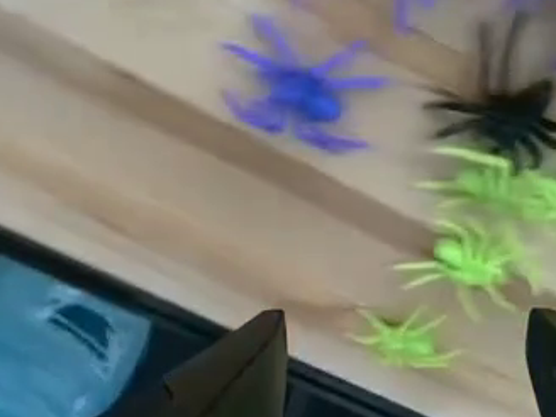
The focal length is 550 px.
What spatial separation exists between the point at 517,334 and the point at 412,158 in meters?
0.068

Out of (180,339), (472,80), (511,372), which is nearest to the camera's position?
(472,80)

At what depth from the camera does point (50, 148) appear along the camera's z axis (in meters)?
0.160

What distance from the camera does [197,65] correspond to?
0.120 meters

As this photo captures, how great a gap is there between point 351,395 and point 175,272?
0.084 meters

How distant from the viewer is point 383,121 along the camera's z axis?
111 mm

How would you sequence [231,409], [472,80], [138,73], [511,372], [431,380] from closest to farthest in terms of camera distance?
[231,409], [472,80], [138,73], [511,372], [431,380]

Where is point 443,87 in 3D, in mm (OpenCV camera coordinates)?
(31, -23, 100)

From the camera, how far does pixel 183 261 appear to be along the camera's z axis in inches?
7.07

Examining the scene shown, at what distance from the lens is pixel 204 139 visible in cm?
13.5

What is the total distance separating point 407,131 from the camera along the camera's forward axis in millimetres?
111

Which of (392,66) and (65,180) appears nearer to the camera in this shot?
(392,66)

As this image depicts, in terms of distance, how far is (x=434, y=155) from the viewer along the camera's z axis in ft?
0.367

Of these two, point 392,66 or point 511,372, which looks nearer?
point 392,66

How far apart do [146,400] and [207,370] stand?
1.0 centimetres

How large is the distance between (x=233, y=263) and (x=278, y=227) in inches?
1.07

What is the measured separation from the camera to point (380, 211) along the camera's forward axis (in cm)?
13.0

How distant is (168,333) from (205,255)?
0.059m

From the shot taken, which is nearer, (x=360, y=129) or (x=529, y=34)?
(x=529, y=34)

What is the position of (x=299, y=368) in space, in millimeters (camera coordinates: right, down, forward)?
(9, 62, 210)

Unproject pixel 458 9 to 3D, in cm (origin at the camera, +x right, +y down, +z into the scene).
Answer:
(3.0, -3.3, 8.9)

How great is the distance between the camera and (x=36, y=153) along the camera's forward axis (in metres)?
0.165

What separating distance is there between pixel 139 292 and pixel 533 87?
156 mm
